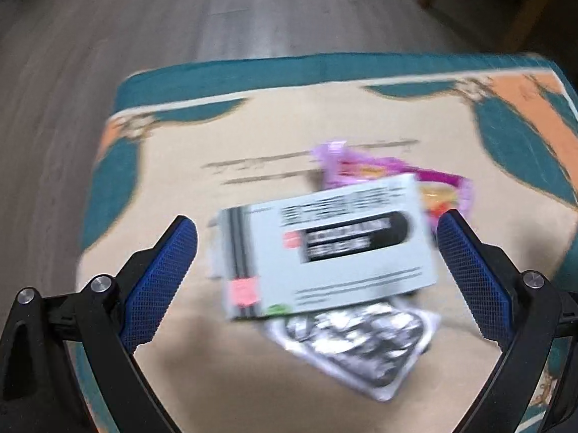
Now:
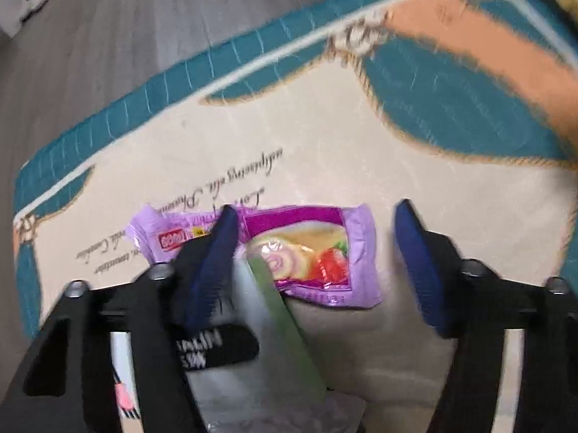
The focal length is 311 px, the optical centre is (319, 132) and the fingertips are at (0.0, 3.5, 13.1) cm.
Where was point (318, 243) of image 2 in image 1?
[441, 196]
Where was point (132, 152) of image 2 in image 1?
[295, 102]
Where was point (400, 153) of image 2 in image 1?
[486, 166]
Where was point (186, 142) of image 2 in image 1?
[345, 110]
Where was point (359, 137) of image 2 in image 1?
[466, 149]
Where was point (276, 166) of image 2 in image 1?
[412, 148]
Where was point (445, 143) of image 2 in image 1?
[511, 169]
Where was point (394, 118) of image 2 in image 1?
[486, 145]
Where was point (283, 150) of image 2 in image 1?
[418, 141]
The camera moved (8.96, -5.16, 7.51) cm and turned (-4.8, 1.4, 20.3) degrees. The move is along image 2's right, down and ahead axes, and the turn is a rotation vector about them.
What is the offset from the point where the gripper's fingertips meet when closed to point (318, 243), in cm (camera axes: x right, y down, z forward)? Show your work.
Match in image 1: (441, 196)
Lens distortion: too large to triangulate
Estimated depth ≈ 13.1 cm
Right of the camera ≈ 0.0 cm
Down from the camera ≈ 4.9 cm
Offset = (right, down, depth) − fingertips = (0.0, 4.9, 13.1) − (0.0, 3.5, 13.1) = (0.0, 1.4, 0.0) cm
Would the fingertips close on that exact spot? maybe
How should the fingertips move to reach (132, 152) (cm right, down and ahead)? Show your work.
Match in image 1: (295, 102)
Lens distortion: too large to triangulate
Estimated depth ≈ 18.6 cm
Right of the camera ≈ -12.8 cm
Down from the camera ≈ 1.4 cm
Offset = (right, down, depth) − fingertips = (-12.8, 1.4, 18.6) − (0.0, 3.5, 13.1) = (-12.8, -2.1, 5.5) cm
Would the fingertips close on that exact spot? no
